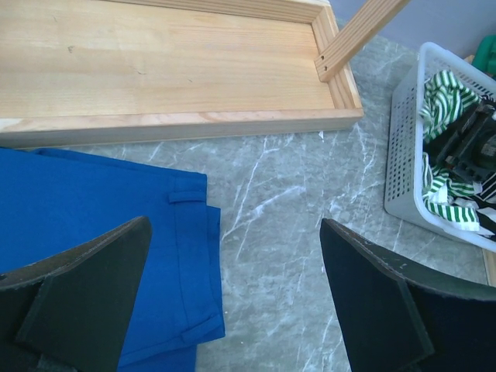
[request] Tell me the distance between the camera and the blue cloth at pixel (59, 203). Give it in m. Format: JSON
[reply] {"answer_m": 0.329}
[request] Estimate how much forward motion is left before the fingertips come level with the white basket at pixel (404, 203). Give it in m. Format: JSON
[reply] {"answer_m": 0.209}
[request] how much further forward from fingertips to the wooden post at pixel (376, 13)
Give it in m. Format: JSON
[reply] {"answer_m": 0.385}
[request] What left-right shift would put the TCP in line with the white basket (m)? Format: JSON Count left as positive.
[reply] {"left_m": -0.254}
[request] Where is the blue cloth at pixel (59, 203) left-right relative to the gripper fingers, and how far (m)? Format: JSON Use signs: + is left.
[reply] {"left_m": 0.201}
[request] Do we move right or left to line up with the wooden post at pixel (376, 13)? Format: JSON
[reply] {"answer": "right"}
